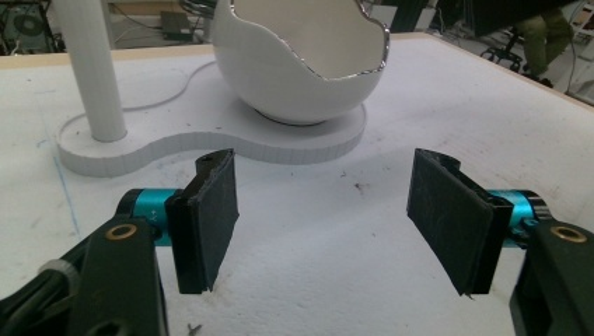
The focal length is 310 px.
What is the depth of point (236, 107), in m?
0.256
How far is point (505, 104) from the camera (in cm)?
42.1
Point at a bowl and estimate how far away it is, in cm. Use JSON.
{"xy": [278, 76], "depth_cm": 19.7}
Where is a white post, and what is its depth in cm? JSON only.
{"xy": [81, 18], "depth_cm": 15.1}
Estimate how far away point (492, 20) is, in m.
0.214
